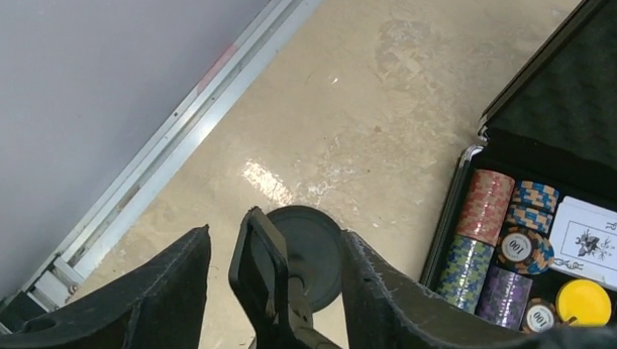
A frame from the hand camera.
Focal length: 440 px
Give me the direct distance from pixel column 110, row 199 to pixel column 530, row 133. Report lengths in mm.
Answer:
I get 437 millimetres.
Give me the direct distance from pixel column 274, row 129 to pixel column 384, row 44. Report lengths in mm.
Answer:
I get 152 millimetres.
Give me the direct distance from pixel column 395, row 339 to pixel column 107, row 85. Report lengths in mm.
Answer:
I get 349 millimetres.
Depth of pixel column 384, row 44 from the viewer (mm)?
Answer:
474 millimetres from the camera.
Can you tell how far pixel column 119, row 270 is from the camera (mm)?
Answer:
Around 447 millimetres.
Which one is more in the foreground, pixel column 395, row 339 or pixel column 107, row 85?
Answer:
Pixel column 395, row 339 is closer to the camera.
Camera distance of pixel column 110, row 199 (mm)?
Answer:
About 470 millimetres from the camera.
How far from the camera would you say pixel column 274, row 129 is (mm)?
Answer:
About 463 millimetres from the camera.
